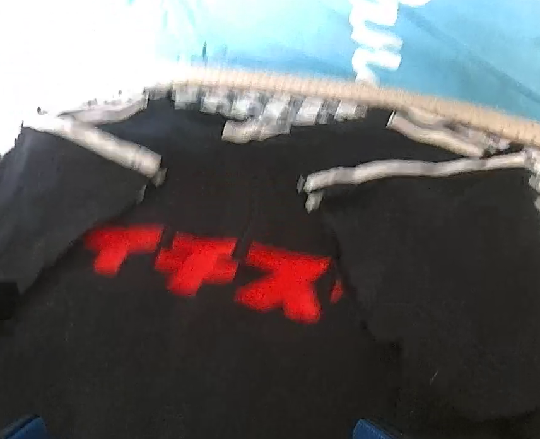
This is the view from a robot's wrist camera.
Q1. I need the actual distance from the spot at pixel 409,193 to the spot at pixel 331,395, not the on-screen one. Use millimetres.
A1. approximately 117 mm

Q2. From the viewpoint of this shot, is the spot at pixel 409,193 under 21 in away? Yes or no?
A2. yes

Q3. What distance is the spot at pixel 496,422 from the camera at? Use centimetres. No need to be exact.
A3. approximately 15 cm

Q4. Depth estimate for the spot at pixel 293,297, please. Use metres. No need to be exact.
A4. approximately 0.20 m

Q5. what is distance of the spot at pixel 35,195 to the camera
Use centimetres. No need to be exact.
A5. approximately 26 cm

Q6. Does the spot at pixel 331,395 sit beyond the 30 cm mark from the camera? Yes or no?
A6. no

